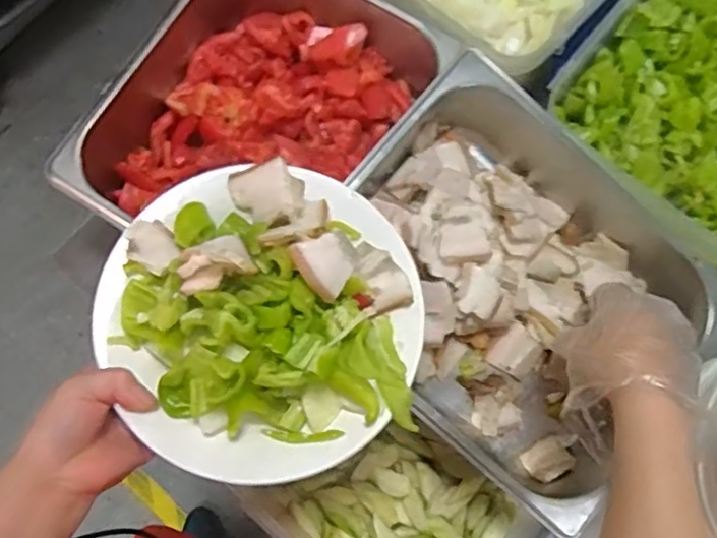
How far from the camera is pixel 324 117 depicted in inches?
29.76

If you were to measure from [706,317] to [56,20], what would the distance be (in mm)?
2426

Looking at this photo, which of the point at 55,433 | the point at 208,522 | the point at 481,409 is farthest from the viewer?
the point at 208,522

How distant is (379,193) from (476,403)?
0.21 meters

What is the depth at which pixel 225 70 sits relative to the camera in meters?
0.76

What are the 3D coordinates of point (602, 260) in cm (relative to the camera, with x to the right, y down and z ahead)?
(23.0, -0.4, 64.9)

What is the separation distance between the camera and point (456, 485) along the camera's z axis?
63.5 cm

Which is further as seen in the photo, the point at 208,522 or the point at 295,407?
the point at 208,522

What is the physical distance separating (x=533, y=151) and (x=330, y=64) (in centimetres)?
24.3

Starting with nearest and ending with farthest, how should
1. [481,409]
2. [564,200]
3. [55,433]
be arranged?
[55,433]
[481,409]
[564,200]

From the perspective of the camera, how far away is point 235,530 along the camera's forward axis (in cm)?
158.4

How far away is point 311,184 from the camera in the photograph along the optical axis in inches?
19.86

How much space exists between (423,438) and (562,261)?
0.22 m

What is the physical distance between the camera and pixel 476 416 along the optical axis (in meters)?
0.60

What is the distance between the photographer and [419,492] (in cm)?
62.9

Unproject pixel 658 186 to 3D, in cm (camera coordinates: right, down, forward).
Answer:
(29.9, -7.7, 70.1)

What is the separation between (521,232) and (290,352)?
288mm

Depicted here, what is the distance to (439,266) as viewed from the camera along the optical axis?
573 millimetres

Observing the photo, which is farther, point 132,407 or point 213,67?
point 213,67

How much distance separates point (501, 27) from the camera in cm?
71.7

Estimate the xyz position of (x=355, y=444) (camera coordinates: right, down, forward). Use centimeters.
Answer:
(-0.2, 12.3, 44.7)

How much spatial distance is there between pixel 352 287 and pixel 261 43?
41.6cm
